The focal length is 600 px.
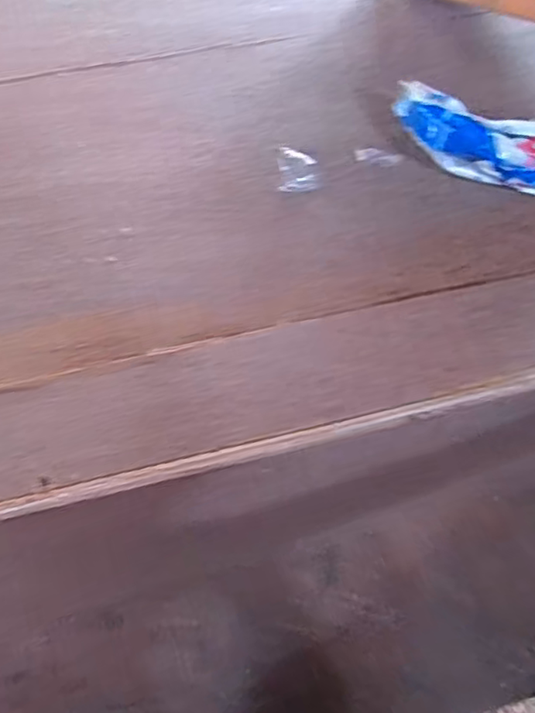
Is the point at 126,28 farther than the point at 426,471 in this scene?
No

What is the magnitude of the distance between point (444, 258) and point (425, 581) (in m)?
0.51

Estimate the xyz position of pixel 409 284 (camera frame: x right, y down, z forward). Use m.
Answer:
(0.093, -0.050, 0.404)

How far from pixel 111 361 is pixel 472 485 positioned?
0.61 m

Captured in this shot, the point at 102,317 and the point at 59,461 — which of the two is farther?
the point at 102,317

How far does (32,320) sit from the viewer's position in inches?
14.37

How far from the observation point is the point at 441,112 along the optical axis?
16.56 inches

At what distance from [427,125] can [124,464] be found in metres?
0.31

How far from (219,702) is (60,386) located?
0.52 meters

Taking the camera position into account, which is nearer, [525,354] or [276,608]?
[525,354]

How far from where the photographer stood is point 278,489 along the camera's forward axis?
792 millimetres

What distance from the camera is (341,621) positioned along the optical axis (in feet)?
2.55

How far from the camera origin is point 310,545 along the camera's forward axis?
79.0 cm

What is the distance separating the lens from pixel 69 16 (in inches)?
19.62

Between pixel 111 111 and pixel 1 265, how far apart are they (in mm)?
158

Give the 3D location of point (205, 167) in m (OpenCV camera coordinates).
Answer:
(-0.047, -0.142, 0.430)

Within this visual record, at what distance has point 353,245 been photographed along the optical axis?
41.6 centimetres

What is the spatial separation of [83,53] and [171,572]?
58.2cm

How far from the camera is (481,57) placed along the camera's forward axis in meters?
0.54

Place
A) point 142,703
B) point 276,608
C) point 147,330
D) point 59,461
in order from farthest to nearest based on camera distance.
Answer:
point 276,608, point 142,703, point 147,330, point 59,461

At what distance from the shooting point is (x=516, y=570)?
2.664 ft

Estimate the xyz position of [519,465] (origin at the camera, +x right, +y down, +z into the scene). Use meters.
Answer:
(0.326, 0.134, 0.846)

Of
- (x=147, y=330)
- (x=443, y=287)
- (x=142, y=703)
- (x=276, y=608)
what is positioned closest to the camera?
(x=147, y=330)
